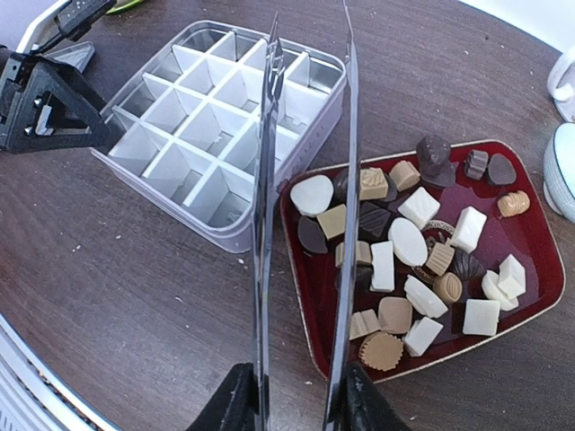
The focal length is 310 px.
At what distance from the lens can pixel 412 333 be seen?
189 mm

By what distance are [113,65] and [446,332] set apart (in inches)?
19.44

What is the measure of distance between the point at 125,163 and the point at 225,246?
0.122 meters

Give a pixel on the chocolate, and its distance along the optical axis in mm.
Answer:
[409,242], 218 mm

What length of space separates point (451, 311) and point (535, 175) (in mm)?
185

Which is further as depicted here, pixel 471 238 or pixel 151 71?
pixel 151 71

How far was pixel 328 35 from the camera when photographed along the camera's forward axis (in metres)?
0.332

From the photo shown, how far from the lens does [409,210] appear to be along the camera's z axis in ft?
0.759

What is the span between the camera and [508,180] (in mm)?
232

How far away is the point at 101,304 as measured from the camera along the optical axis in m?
0.228

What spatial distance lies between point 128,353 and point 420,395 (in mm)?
239

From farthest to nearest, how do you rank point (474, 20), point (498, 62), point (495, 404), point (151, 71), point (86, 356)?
point (474, 20) > point (498, 62) > point (151, 71) > point (86, 356) > point (495, 404)

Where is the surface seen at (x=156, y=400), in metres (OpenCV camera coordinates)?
(-0.110, 0.151, 0.199)

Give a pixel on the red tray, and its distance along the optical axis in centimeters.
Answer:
(524, 235), 22.9 centimeters

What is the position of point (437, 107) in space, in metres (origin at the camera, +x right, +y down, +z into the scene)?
(0.156, -0.113, 0.286)

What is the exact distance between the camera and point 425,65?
1.016 ft

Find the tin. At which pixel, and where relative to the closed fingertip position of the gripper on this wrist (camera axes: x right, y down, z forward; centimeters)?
[229,235], offset (-4.3, -4.0, 10.6)

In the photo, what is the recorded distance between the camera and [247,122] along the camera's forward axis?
225 millimetres

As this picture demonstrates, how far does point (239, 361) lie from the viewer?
0.210 metres

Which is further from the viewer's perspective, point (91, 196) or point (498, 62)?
point (498, 62)
